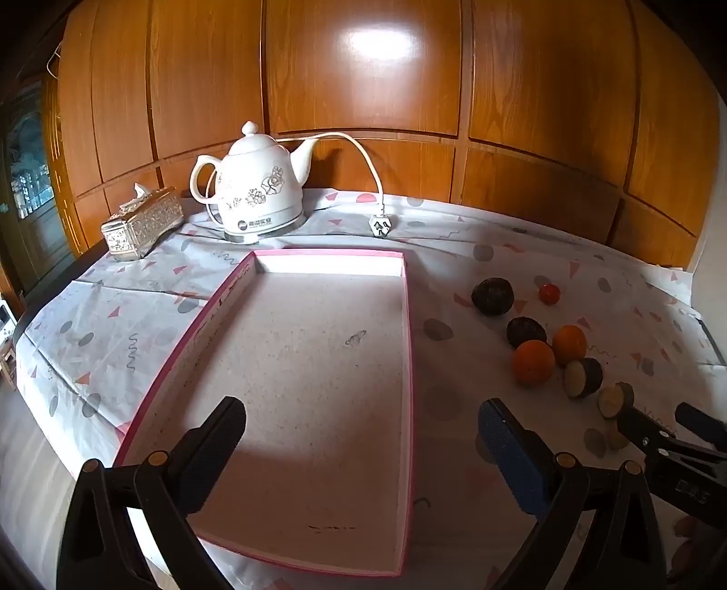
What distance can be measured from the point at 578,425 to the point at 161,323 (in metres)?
0.436

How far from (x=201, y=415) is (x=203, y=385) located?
1.15 inches

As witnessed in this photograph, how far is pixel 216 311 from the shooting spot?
0.823 ft

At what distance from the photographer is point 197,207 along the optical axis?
556 millimetres

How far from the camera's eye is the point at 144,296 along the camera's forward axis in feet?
1.019

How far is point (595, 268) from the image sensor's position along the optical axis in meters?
0.335

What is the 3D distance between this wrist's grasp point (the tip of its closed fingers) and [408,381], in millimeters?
65

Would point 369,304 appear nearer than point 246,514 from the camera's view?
No

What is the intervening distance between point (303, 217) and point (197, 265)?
20.4cm

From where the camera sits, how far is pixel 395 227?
0.444 m

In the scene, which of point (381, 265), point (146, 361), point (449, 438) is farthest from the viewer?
point (381, 265)

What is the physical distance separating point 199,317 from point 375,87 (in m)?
0.466

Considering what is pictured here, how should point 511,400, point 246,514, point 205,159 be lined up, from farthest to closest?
point 205,159 → point 511,400 → point 246,514

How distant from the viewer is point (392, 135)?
0.432 metres

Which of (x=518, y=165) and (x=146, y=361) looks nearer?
(x=146, y=361)

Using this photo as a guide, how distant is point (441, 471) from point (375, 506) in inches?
1.89

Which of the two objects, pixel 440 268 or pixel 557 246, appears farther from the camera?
pixel 557 246

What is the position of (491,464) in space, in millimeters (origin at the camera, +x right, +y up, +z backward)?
(88, -100, -154)

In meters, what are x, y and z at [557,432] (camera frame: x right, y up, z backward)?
(0.156, -0.092, -0.167)

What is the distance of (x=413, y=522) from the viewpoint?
0.129 metres

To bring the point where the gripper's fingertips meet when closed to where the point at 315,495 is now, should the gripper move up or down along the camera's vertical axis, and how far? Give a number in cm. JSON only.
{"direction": "down", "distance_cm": 7.3}

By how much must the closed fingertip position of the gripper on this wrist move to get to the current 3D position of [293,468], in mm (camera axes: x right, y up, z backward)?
(-42, -61, -23)

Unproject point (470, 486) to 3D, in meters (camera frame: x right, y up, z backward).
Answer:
(0.070, -0.108, -0.144)

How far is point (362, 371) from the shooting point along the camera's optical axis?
215 millimetres

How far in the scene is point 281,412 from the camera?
0.186 m

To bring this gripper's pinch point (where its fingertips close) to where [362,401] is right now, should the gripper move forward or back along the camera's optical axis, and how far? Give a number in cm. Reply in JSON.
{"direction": "forward", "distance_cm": 6.4}

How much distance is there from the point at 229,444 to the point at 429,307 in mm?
234
